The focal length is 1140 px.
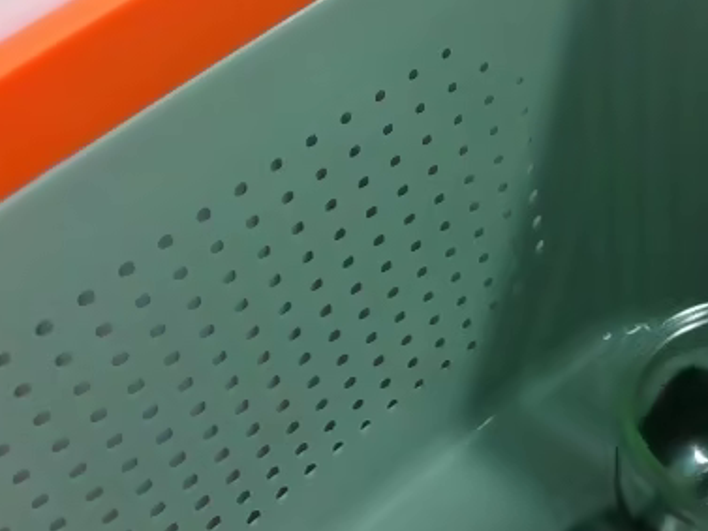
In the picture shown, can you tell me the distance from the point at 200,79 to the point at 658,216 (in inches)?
6.36

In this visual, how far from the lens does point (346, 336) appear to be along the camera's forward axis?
29.6 cm

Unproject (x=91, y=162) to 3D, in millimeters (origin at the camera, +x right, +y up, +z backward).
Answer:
(-49, 20, -220)

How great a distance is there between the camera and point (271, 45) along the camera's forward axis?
235 mm

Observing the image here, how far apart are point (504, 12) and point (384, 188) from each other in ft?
0.17

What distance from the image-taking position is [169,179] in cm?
23.4

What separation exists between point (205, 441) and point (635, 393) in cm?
10.3

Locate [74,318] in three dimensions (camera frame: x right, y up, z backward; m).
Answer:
(-0.056, -0.011, -0.234)

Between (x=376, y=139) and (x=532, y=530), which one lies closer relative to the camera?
(x=376, y=139)

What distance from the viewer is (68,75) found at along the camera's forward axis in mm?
210

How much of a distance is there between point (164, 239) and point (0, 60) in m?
0.05

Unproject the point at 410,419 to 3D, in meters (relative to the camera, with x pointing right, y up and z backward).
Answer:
(0.017, -0.045, -0.335)

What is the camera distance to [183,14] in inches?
8.62

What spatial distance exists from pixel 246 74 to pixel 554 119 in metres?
0.10

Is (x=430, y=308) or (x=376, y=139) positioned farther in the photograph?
(x=430, y=308)

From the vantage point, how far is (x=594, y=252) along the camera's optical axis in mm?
344

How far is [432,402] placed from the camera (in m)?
0.34

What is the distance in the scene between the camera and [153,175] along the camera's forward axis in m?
0.23

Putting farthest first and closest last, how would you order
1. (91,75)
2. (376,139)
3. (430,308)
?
(430,308)
(376,139)
(91,75)

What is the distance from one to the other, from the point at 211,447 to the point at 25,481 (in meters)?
0.05

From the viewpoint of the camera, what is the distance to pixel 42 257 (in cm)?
22.2

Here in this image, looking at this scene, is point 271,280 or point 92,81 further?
point 271,280

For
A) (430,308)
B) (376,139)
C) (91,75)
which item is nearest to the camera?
(91,75)
